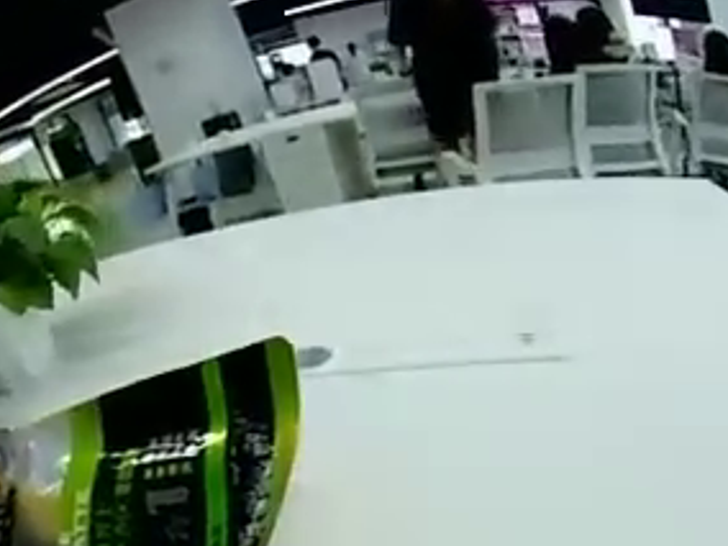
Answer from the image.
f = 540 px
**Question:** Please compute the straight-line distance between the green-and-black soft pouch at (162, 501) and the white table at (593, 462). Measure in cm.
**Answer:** Looks like 30.7cm.

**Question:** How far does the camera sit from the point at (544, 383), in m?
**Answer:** Depth: 0.431m.

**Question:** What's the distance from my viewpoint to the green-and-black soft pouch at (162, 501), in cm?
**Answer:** It's about 12.8cm away.

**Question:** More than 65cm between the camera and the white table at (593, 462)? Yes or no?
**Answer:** no

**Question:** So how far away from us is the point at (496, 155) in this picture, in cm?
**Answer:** Approximately 202.0cm.

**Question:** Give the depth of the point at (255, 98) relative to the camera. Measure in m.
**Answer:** The camera is 5.486m from the point at (255, 98).

